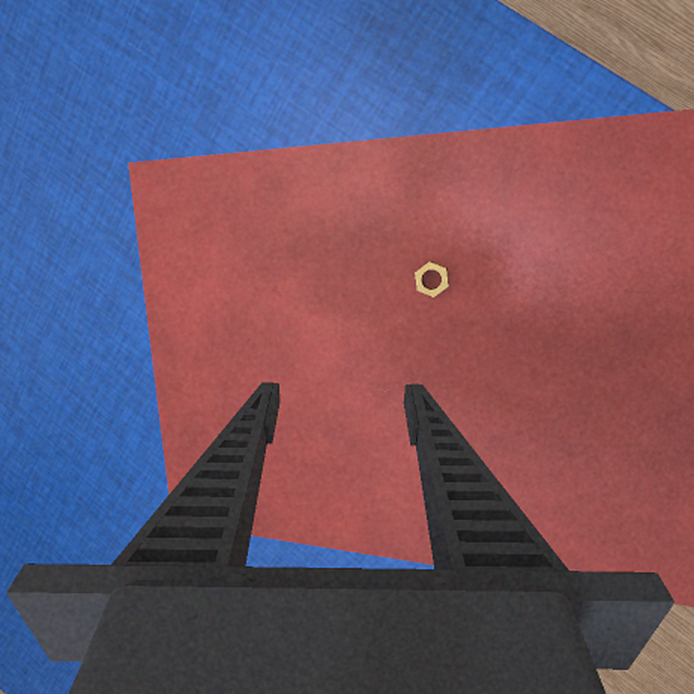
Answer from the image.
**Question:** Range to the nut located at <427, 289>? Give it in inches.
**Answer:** 15.2

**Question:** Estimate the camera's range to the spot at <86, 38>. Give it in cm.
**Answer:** 42.9

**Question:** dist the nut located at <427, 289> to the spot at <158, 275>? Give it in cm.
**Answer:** 27.2

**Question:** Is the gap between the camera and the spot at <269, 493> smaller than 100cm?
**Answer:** yes

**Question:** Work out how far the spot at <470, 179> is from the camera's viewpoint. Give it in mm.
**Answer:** 369

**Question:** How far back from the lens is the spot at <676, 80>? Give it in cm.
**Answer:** 85.6

